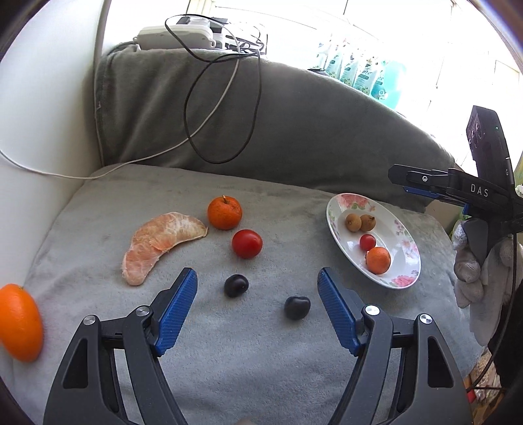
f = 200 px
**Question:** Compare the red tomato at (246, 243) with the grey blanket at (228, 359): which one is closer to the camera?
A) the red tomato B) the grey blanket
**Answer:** B

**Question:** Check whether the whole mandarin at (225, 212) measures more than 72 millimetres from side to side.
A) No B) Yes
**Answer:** A

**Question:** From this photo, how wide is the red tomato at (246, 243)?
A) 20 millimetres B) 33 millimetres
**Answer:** B

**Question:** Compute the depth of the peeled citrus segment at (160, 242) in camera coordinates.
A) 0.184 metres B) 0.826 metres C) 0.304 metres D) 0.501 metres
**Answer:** A

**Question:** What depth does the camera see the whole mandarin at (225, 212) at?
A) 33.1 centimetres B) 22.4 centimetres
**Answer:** B

